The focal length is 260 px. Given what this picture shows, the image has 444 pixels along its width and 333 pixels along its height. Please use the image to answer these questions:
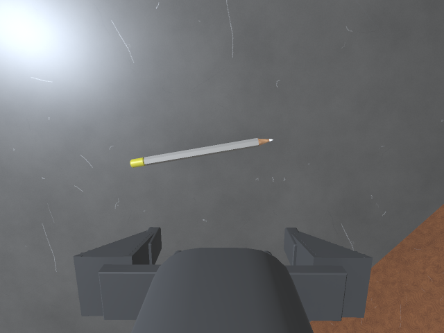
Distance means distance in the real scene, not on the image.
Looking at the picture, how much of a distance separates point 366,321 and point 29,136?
0.688 metres

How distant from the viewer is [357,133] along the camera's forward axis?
0.803 feet

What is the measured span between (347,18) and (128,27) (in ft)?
0.621

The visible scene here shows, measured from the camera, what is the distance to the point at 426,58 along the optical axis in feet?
0.755

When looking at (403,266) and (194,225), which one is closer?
(194,225)

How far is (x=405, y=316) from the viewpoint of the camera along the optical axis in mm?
509

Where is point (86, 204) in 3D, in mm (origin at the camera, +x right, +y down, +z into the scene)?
(-137, 39, 267)

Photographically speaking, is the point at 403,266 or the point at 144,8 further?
the point at 403,266

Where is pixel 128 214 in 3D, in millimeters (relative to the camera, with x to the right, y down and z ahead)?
(-95, 49, 268)

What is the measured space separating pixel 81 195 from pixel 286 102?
0.721ft

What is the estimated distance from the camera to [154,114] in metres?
0.246

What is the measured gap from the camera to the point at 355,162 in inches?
9.87

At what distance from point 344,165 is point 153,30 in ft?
0.706

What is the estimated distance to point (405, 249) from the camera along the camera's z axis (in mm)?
607

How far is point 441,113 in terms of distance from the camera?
0.786ft

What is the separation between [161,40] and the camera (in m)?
0.232

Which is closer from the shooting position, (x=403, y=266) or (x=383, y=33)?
(x=383, y=33)

